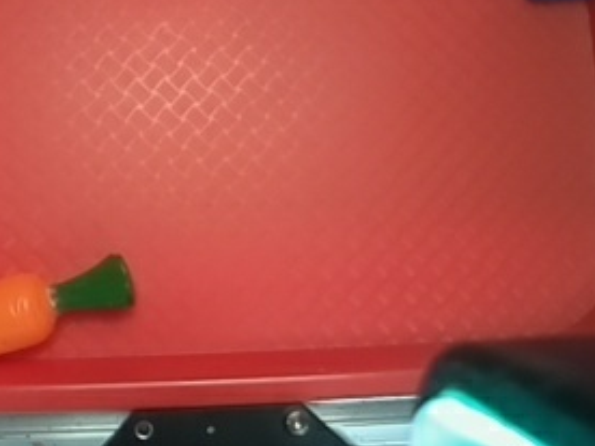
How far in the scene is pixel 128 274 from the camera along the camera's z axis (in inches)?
11.27

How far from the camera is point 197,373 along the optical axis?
28.7cm

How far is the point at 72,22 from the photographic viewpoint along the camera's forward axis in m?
0.29

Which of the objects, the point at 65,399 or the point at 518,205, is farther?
the point at 518,205

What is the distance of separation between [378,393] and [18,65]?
0.20m

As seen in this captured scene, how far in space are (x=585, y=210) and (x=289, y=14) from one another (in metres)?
0.16

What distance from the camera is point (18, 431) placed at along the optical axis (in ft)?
0.92

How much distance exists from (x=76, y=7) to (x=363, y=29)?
0.13 m

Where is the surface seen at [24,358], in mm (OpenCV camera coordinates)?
(-111, 57, 282)

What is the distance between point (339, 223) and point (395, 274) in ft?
0.11

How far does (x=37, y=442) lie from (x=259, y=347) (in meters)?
0.10

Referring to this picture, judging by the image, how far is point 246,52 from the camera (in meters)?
0.31

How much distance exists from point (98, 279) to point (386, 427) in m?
0.14

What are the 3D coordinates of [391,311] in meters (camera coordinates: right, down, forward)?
(0.040, 0.037, 0.314)

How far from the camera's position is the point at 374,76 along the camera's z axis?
1.046 feet

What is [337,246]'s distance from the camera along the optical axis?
1.020 ft

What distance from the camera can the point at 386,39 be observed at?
1.053ft

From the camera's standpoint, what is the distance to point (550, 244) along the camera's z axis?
0.33 m

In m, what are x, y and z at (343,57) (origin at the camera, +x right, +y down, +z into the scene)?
(0.021, -0.072, 0.317)
